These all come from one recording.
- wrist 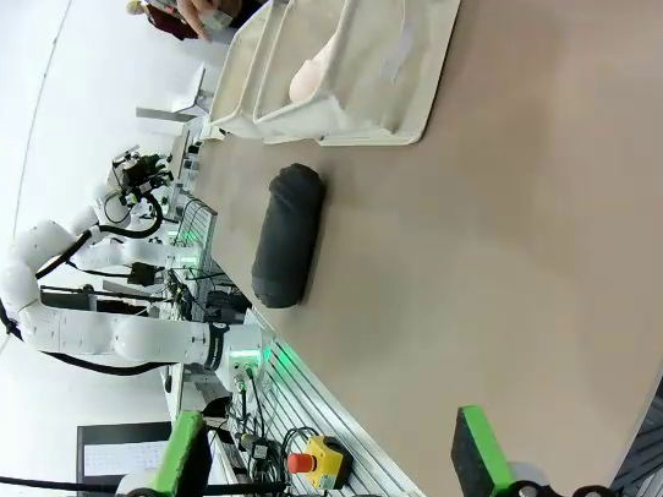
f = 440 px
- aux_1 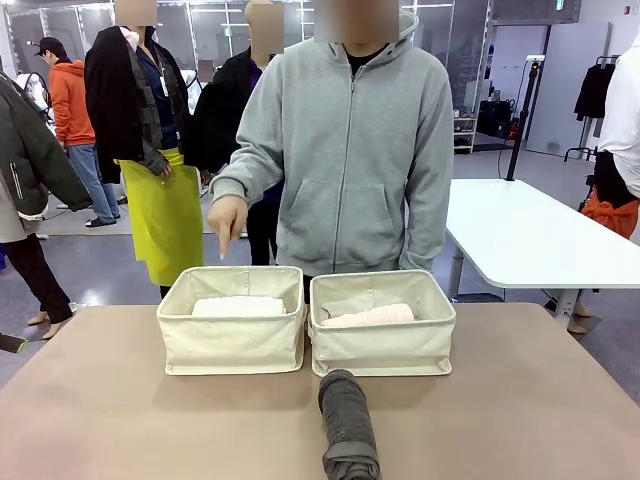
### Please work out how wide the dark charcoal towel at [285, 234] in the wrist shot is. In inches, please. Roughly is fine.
3in

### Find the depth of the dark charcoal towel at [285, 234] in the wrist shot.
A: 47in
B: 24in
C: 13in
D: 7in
B: 24in

